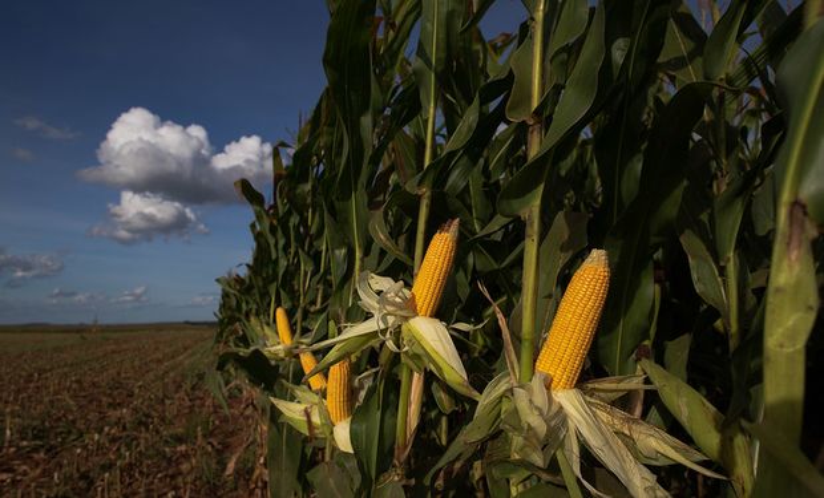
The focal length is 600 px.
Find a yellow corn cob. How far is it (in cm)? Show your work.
Position in the image: (576, 323)
Opposite edges: (552, 388), (602, 250)
Apparent size = sqrt((602 - 552)^2 + (388 - 250)^2) = 147 px
True size: about 15.4 cm
Distance from the camera = focal length * true size / apparent size = 600 * 15.4 / 147 = 62.9 cm
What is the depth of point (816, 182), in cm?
43.0
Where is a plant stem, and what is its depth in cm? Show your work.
Position in the image: (403, 413)
Opposite edges: (399, 465), (406, 364)
Apparent size = sqrt((406 - 399)^2 + (465 - 364)^2) = 101 px
True size: about 14.6 cm
Distance from the camera = focal length * true size / apparent size = 600 * 14.6 / 101 = 86.7 cm
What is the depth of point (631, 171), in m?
0.74
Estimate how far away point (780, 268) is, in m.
0.43
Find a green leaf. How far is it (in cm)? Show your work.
Position in the image: (645, 227)
Opposite edges: (610, 373), (690, 84)
Apparent size = sqrt((690 - 610)^2 + (373 - 84)^2) = 300 px
True size: about 37.4 cm
Distance from the camera = focal length * true size / apparent size = 600 * 37.4 / 300 = 74.8 cm
